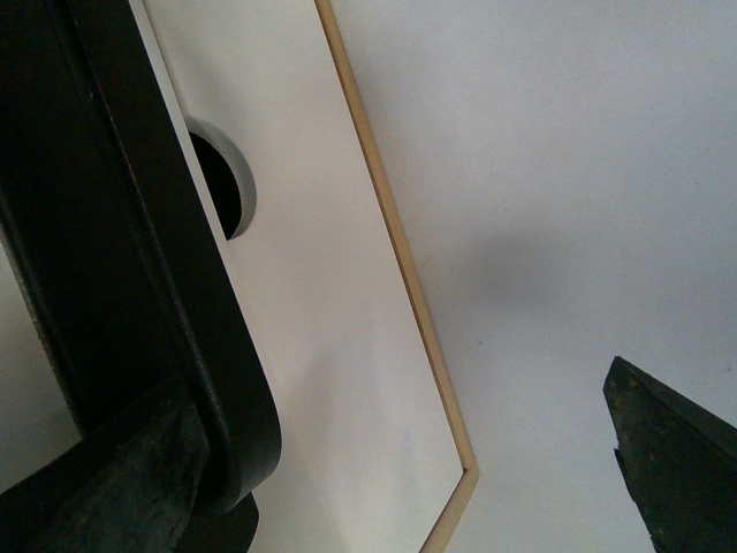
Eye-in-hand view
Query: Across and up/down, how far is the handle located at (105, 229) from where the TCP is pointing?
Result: The offset is 5.7 cm to the left and 3.4 cm up.
